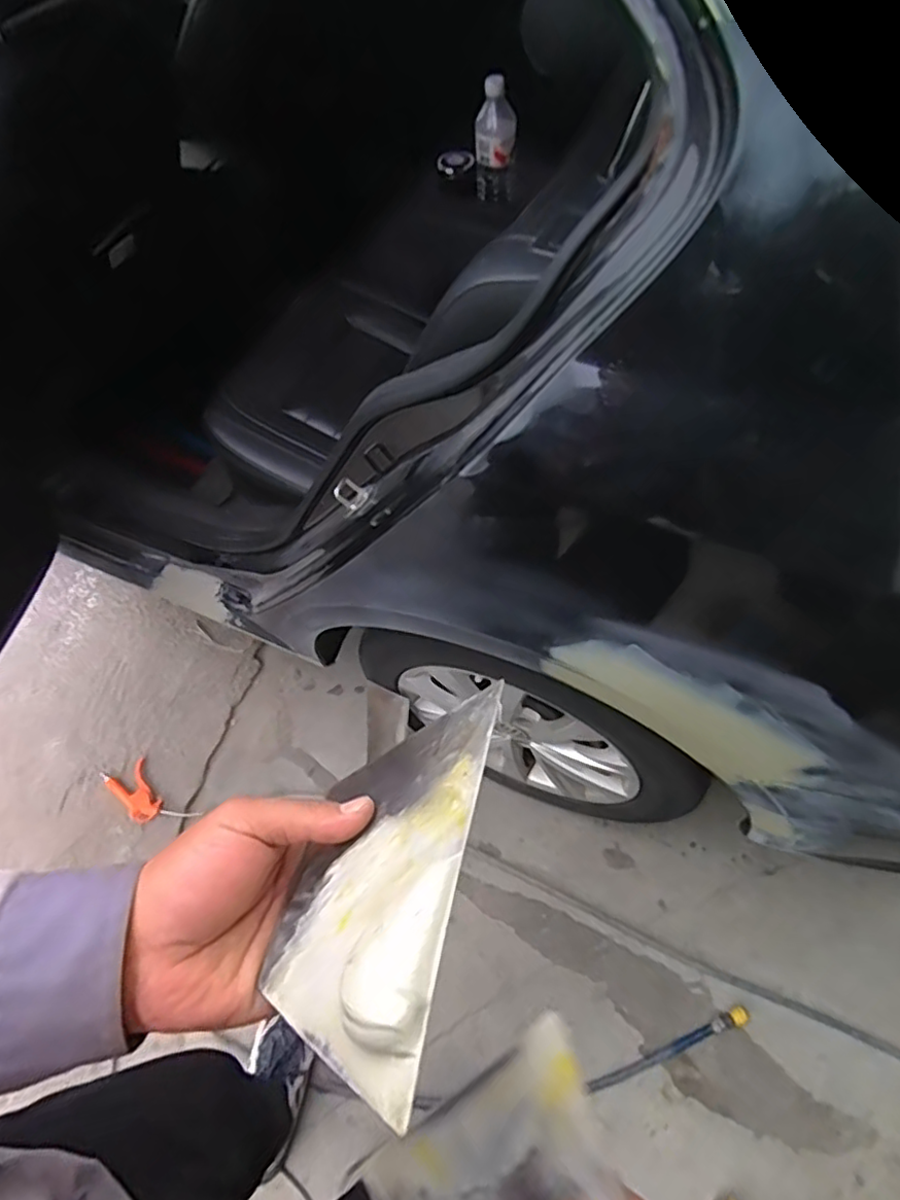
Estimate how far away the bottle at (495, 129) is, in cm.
113.4
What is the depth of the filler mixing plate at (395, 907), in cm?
28.2
